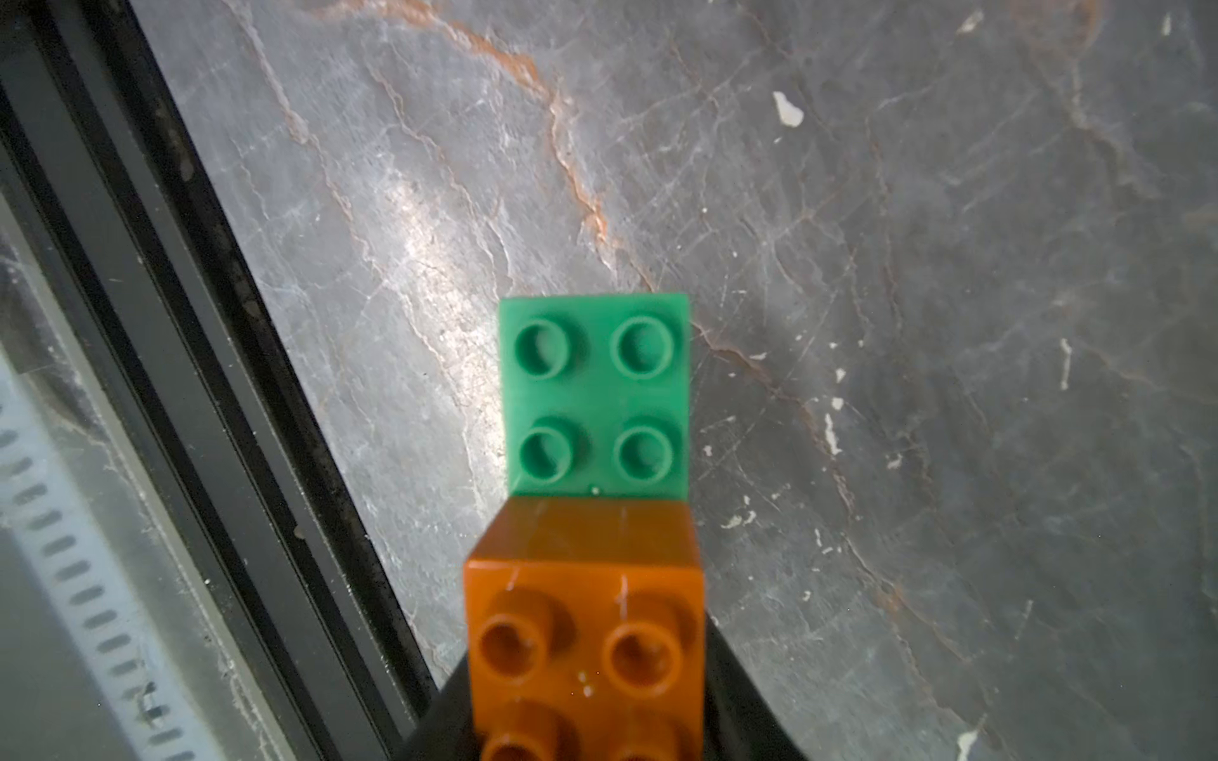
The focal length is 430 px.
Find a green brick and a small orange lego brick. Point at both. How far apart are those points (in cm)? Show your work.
Green brick: pixel (602, 434), depth ≈ 7.3 cm
Small orange lego brick: pixel (585, 595), depth ≈ 5.7 cm
Gap across the image ≈ 1.8 cm
Depth gap = 7.3 - 5.7 = 1.6 cm
Distance = √(gap across the image² + depth gap²) = √(1.8² + 1.6²) = 2.4 cm
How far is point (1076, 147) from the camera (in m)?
0.127
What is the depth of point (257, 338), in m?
0.162
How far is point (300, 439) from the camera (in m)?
0.165
